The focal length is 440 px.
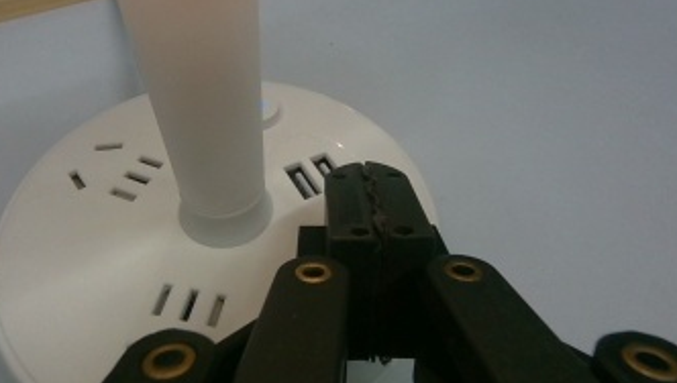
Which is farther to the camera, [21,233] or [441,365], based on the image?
[21,233]

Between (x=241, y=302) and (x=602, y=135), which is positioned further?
(x=602, y=135)

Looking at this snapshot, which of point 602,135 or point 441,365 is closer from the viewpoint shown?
point 441,365

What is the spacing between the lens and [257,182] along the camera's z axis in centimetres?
10.5

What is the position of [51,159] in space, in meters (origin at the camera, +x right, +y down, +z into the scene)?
(-0.083, -0.009, 0.125)

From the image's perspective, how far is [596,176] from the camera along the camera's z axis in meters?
0.18

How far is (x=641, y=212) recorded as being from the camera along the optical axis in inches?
6.69

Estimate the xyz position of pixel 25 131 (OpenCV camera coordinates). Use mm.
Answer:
(-126, -24, 171)

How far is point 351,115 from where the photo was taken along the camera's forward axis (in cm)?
14.7

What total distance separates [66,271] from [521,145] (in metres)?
0.17

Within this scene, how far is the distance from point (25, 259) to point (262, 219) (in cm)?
5.8

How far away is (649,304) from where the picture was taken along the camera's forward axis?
0.14 metres

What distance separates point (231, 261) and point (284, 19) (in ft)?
0.55

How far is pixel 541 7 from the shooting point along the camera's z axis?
266mm

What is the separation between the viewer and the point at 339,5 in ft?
0.82

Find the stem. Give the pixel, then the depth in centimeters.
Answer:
[196, 76], 7.5 centimeters

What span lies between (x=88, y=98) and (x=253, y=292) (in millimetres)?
136

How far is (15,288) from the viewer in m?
0.10
